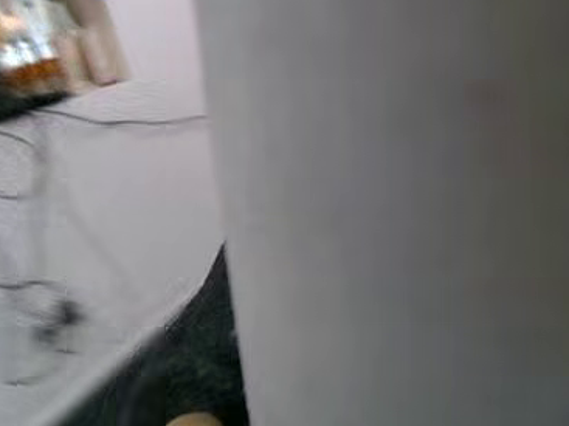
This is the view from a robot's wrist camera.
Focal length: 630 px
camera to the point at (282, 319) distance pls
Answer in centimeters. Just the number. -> 6.3
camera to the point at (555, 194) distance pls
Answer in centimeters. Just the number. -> 4.7
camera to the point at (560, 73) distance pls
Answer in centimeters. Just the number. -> 4.3
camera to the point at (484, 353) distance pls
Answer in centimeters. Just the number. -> 5.4
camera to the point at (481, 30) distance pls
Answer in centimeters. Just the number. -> 4.3
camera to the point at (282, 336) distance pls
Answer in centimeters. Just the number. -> 6.4
